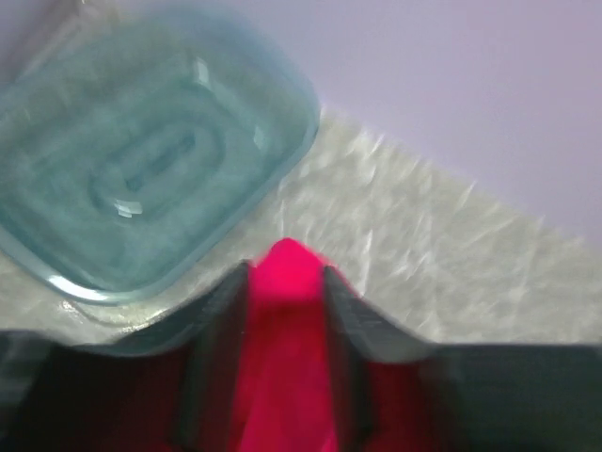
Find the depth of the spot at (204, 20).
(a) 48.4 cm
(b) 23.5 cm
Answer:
(a) 48.4 cm
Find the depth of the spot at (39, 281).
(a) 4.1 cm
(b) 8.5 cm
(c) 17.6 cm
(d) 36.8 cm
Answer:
(d) 36.8 cm
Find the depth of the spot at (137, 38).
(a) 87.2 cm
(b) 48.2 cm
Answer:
(b) 48.2 cm
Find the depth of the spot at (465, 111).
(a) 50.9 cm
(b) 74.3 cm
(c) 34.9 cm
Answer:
(a) 50.9 cm
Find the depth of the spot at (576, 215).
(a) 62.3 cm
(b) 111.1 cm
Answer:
(a) 62.3 cm
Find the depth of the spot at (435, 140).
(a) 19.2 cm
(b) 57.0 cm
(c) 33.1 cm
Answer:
(b) 57.0 cm
